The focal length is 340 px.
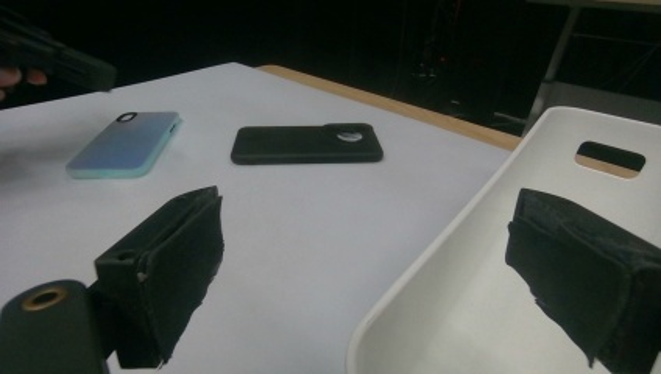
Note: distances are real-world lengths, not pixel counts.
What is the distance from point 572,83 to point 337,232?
1719 mm

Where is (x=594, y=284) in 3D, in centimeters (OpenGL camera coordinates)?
(5.0, -1.8, -6.3)

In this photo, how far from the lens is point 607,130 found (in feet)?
0.771

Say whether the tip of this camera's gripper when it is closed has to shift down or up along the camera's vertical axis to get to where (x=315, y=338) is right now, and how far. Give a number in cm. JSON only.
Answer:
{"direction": "down", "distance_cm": 8.2}

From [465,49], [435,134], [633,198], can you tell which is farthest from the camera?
[465,49]

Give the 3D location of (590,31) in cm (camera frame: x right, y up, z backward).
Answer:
(108.4, 64.3, -140.0)

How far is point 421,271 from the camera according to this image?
0.403ft

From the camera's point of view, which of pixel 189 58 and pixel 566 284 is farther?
pixel 189 58

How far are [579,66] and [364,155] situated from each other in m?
1.601

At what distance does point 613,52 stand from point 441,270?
1.786 metres

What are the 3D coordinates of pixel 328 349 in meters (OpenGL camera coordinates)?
(-0.001, -0.092, -0.191)

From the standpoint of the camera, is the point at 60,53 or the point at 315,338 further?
the point at 60,53

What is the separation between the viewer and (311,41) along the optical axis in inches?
60.82

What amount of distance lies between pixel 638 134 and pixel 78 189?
1.472 ft

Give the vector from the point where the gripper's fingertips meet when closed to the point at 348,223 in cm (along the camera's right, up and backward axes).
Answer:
(0.7, -2.4, -16.9)

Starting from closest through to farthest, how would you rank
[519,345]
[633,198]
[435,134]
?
[519,345]
[633,198]
[435,134]

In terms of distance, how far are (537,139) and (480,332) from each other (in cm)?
13.4

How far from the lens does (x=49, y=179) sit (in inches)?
12.71

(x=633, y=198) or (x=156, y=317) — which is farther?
(x=633, y=198)

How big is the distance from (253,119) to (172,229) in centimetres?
39.9

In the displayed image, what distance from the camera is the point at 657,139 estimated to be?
22.0cm

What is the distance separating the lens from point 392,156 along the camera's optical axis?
0.379m

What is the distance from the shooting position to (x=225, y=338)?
7.67 inches

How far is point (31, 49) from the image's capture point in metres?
0.272

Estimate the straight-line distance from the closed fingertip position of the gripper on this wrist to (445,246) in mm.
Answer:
49

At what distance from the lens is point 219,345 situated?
7.55 inches

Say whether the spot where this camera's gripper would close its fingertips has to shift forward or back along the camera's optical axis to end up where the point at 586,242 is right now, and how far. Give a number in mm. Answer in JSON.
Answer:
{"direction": "back", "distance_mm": 47}
